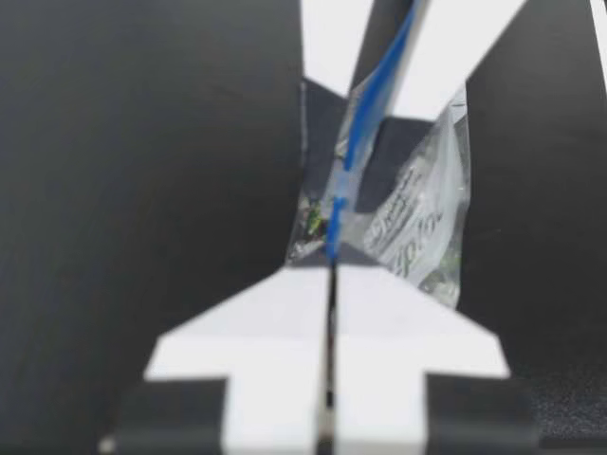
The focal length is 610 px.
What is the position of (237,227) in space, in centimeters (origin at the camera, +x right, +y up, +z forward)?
(-4.0, -0.1, 28.9)

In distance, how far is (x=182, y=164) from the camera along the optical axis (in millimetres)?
305

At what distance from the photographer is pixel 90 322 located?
26.1cm

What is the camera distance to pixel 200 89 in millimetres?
332

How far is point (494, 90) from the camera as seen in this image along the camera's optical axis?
35.0 centimetres

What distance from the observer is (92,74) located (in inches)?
13.07

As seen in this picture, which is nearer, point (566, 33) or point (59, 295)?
point (59, 295)

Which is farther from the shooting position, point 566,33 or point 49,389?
point 566,33

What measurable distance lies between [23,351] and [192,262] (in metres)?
0.079

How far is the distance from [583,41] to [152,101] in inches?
10.37

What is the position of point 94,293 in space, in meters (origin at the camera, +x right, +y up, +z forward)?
(-0.101, -0.031, 0.268)

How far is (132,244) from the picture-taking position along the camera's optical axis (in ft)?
0.922

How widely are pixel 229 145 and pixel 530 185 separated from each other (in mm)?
159

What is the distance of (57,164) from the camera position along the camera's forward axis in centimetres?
30.1

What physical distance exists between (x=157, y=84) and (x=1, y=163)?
89 millimetres

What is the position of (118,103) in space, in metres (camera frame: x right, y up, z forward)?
(-0.109, 0.064, 0.322)

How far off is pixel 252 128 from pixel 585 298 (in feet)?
0.611

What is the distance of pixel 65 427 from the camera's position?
24.0cm

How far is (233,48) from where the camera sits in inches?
13.78

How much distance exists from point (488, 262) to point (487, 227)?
0.064 ft
